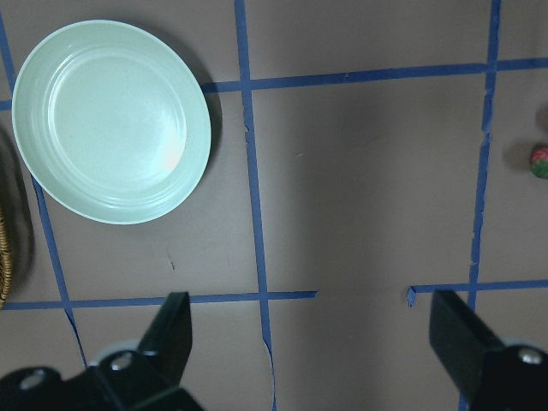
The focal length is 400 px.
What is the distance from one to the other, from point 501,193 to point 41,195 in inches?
19.44

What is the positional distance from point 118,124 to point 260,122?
145 millimetres

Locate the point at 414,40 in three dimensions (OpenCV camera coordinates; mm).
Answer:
(127, -155, 378)

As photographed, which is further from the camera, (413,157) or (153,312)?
(153,312)

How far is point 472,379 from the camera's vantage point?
0.368 ft

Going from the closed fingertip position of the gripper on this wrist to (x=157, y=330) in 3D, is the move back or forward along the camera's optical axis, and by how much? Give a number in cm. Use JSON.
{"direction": "back", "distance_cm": 4.3}

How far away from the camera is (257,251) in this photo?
0.45 metres

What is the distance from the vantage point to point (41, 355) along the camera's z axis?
19.73 inches

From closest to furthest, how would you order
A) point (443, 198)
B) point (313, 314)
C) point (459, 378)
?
point (459, 378), point (443, 198), point (313, 314)

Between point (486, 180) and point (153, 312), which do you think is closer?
point (486, 180)

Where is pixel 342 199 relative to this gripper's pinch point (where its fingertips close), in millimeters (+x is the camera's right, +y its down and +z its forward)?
(55, -43, 267)

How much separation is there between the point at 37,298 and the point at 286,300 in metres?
0.30

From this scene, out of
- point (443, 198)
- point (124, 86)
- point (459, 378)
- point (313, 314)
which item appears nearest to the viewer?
point (459, 378)

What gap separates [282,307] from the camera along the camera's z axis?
0.47 m

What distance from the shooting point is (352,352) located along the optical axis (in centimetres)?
48.2

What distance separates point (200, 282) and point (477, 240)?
312 mm

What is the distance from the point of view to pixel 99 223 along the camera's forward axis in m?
0.45

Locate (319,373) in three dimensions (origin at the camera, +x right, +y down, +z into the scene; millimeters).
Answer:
(48, 209, 493)

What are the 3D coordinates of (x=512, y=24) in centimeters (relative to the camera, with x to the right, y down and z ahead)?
(21.6, -16.8, 37.1)

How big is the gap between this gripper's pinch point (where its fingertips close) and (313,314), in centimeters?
32.4

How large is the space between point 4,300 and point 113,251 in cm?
12.5

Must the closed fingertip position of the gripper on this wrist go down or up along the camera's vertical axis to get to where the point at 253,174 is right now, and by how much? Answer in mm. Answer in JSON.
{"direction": "up", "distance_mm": 70}

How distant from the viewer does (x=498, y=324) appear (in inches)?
18.27

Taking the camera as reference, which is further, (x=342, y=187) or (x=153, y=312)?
(x=153, y=312)

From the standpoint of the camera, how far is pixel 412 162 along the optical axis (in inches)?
16.21

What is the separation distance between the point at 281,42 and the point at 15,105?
10.42 inches

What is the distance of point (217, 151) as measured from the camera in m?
0.42
